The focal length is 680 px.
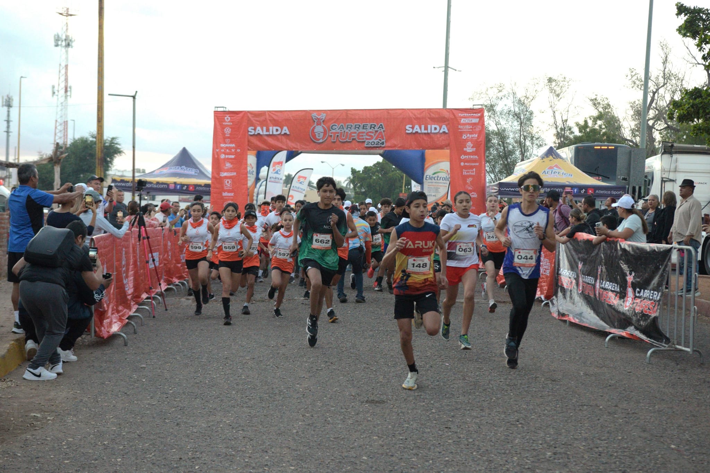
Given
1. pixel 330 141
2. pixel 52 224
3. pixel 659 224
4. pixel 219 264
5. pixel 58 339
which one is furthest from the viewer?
pixel 330 141

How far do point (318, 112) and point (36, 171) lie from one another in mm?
13056

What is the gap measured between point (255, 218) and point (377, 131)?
8409 millimetres

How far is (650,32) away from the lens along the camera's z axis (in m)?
25.4

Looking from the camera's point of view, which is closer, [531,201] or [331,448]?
[331,448]

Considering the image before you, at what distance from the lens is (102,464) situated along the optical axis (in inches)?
162

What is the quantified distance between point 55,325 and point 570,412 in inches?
182

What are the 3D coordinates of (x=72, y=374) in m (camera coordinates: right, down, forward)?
(-2.77, 1.35, 6.63)

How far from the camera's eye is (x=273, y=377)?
21.4 ft

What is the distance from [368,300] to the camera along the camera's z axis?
13031 millimetres

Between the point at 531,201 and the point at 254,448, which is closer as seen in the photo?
the point at 254,448

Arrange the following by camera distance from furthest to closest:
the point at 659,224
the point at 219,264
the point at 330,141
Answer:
the point at 330,141 > the point at 659,224 > the point at 219,264

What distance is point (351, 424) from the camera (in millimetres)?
4957

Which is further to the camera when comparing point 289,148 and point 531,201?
point 289,148

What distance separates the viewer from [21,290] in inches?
245

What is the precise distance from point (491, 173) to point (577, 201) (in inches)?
1189

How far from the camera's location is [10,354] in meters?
6.85

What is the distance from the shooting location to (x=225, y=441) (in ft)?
15.0

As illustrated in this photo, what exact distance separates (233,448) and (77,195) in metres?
4.54

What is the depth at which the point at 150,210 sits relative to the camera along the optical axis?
17.8 m

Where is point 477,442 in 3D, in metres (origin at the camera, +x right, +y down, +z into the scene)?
(0.82, 1.39, 4.56)

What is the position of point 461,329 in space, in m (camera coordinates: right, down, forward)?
(1.38, 1.20, 8.77)

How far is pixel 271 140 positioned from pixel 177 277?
21.3 ft
